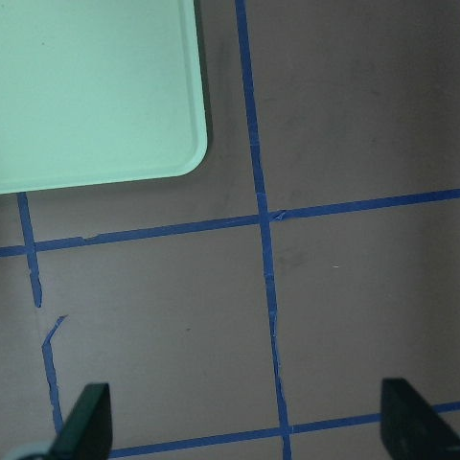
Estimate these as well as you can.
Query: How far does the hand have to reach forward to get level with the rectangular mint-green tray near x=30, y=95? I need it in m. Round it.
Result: 0.29 meters
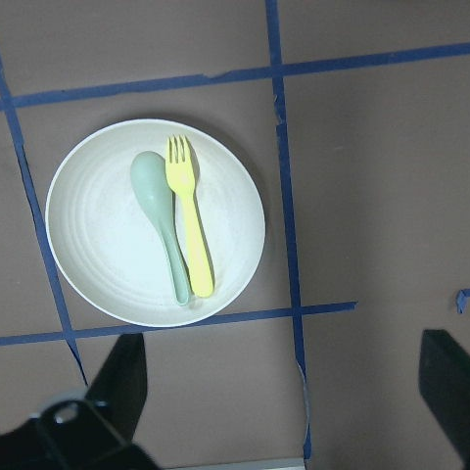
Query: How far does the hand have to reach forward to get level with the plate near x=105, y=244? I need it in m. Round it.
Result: 0.28 meters
